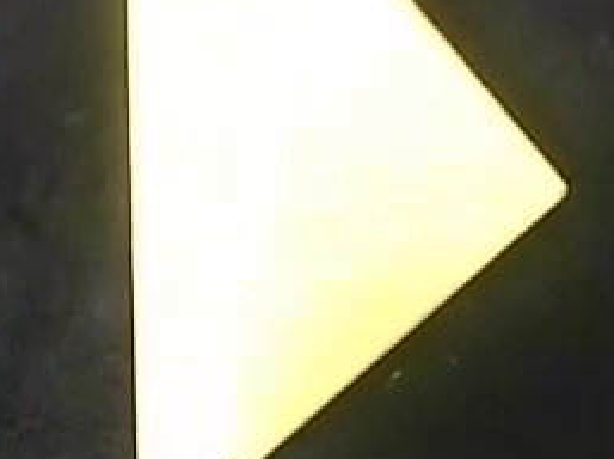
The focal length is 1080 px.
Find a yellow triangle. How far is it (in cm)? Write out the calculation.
Position in the image: (330, 175)
Edges: (132, 144), (524, 135)
Size in pixels = √((524 − 132)² + (144 − 135)²) = 392 px
Actual size ≈ 4.4 cm
Distance = focal length × actual size ÷ size in pixels = 1080 × 4.4 ÷ 392 = 12.1 cm
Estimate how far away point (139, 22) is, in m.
0.12
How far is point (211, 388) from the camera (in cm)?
12.9
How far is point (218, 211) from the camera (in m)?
0.12
